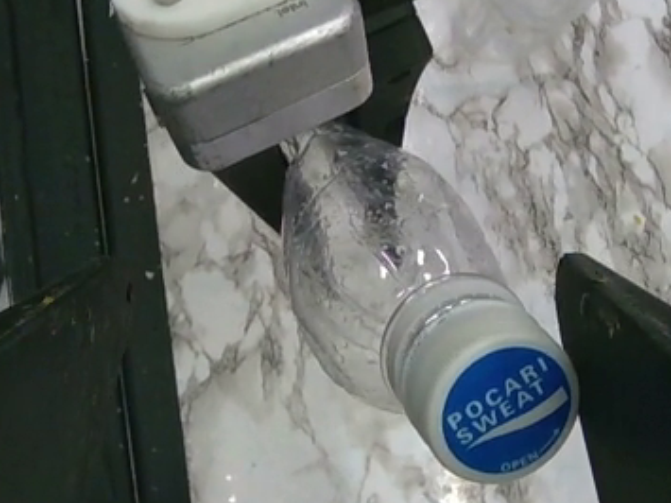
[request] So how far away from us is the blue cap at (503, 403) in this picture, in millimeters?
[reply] 129 millimeters or so.
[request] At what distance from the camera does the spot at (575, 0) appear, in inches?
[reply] The spot at (575, 0) sits about 14.2 inches away.
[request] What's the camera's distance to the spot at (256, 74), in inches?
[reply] About 5.2 inches from the camera.
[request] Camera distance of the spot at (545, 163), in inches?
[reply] Depth: 19.8 inches.
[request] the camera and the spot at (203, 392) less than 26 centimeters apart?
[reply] No.
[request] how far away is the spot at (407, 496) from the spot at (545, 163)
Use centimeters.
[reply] Somewhere around 23.9 centimeters.
